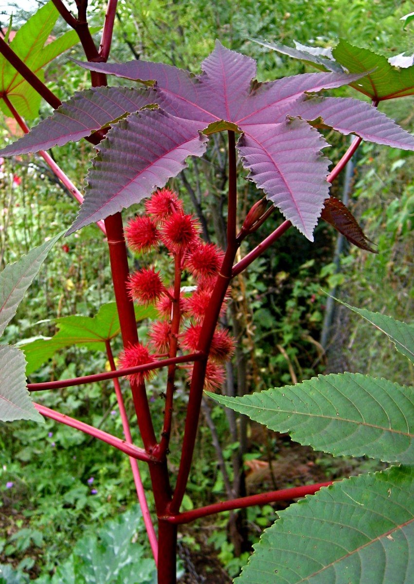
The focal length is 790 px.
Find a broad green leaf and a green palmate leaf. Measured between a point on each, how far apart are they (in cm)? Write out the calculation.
Broad green leaf: at (338, 415), depth ≈ 54.5 cm
Green palmate leaf: at (80, 333), depth ≈ 85.4 cm
Difference in the image plane ≈ 23.0 cm
Depth difference = 85.4 - 54.5 = 30.9 cm
Straight-line distance = sqrt(difference in the image plane^2 + depth difference^2) = sqrt(23.0^2 + 30.9^2) = 38.5 cm
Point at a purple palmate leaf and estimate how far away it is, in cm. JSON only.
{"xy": [137, 161], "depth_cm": 49.5}
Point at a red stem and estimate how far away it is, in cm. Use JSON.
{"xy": [209, 337], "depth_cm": 62.8}
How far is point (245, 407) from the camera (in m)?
0.547
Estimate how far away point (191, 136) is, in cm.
52.8
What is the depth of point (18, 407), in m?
0.509
